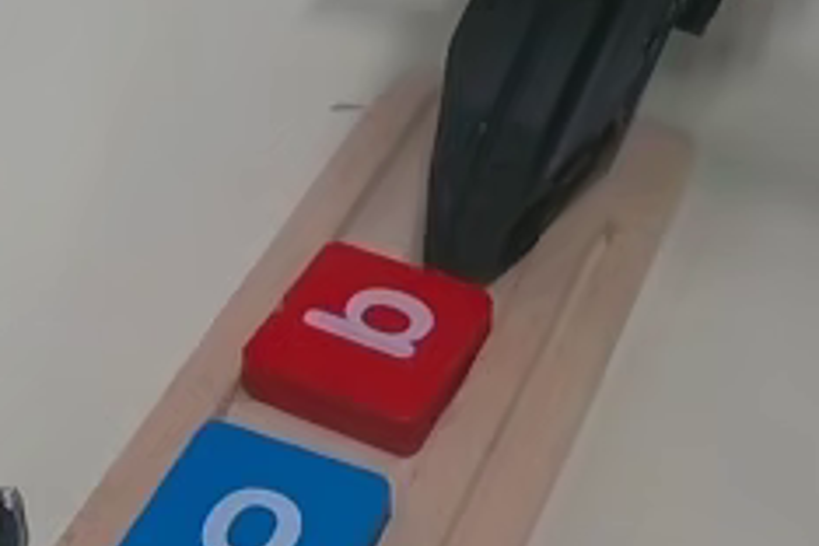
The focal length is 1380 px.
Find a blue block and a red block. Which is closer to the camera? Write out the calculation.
Blue block: pixel (260, 526), depth ≈ 18.9 cm
Red block: pixel (369, 341), depth ≈ 21.2 cm
Depths: 18.9 < 21.2
Closer: blue block
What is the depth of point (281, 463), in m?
0.196
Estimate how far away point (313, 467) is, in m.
0.197
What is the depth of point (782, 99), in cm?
26.8
